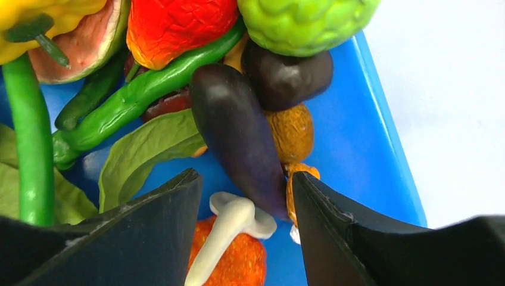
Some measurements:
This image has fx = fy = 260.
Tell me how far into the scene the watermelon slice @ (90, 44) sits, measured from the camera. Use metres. 0.147
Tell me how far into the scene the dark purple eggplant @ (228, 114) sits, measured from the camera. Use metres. 0.154
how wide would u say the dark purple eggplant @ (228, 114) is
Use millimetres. 42
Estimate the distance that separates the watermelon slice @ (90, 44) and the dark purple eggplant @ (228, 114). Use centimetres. 9.0
